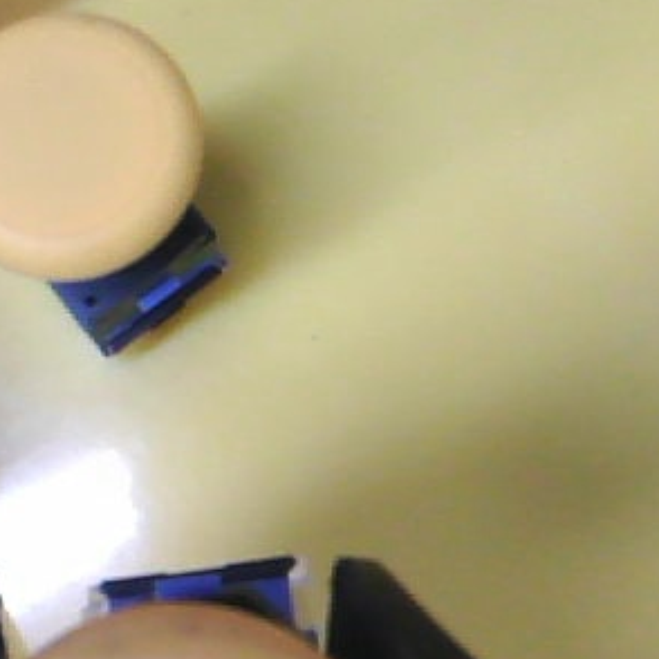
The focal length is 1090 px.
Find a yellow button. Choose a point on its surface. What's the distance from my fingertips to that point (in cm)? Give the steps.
Where the fingertips would meet: at (182, 654), depth: about 11.7 cm
Yellow button: at (70, 122), depth: about 15.9 cm
Forward = object depth - fingertip depth = 15.9 - 11.7 = 4.2 cm
Right of the fingertips: about -1.6 cm
Down from the fingertips: about -6.6 cm
Distance = sqrt(forward^2 + right^2 + down^2) = sqrt(4.2^2 + (-1.6)^2 + (-6.6)^2) = 8.0 cm
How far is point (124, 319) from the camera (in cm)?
20.2
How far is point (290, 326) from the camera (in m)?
0.230
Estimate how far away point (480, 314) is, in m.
0.227
